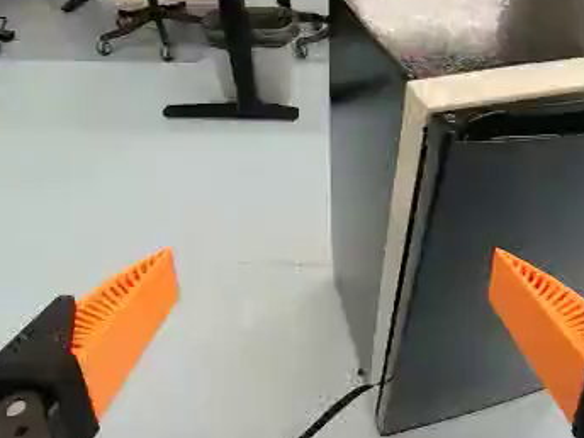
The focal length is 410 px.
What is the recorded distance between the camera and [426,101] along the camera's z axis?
348 millimetres

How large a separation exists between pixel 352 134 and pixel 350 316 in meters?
0.534

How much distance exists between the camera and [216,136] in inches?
65.78

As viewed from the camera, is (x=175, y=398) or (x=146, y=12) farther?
(x=146, y=12)

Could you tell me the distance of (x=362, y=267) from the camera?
0.737m

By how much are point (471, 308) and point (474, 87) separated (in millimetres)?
316

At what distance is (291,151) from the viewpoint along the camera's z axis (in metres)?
1.566

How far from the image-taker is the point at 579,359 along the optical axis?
0.380 ft

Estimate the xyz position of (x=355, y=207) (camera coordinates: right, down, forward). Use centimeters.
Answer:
(10.9, -1.9, 68.2)

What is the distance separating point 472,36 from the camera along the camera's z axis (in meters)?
0.428

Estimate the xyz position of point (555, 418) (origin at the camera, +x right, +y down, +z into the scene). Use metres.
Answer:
(0.582, 0.438, 0.889)

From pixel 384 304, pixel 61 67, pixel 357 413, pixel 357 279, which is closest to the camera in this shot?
pixel 384 304

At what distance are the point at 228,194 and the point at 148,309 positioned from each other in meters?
1.278

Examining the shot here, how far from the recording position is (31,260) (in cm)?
131.6

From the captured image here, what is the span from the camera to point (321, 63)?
2048 mm

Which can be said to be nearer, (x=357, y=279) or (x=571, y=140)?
(x=571, y=140)

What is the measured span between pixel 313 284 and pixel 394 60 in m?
0.836

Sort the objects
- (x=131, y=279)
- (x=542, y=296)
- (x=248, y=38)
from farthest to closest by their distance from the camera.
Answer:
(x=248, y=38) → (x=131, y=279) → (x=542, y=296)

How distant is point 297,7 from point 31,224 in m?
2.101

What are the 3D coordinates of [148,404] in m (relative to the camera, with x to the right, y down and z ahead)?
(-0.315, 0.409, 1.003)

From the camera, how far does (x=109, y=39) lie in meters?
2.279

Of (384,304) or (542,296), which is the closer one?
(542,296)

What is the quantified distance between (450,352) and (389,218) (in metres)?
0.269
